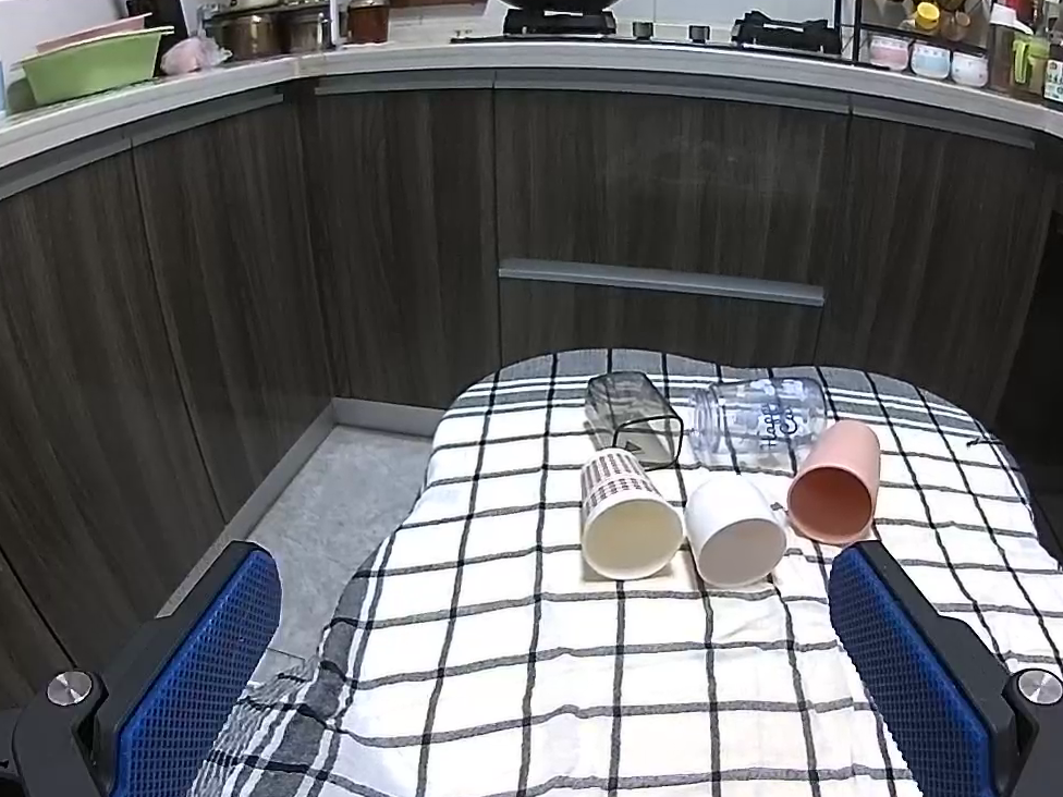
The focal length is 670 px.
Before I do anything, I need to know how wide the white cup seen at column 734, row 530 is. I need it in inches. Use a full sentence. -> The white cup seen at column 734, row 530 measures 2.7 inches across.
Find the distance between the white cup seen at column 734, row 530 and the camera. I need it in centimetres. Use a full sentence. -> Seen from the camera, the white cup seen at column 734, row 530 lies at a depth of 44.6 centimetres.
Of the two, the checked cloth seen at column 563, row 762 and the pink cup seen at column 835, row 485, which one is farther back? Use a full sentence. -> Out of the checked cloth seen at column 563, row 762 and the pink cup seen at column 835, row 485, the one further from the camera is the pink cup.
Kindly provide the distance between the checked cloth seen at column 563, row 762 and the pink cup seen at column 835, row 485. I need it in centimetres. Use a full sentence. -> In the real scene, the checked cloth seen at column 563, row 762 and the pink cup seen at column 835, row 485 are separated by 31.6 centimetres, point to point.
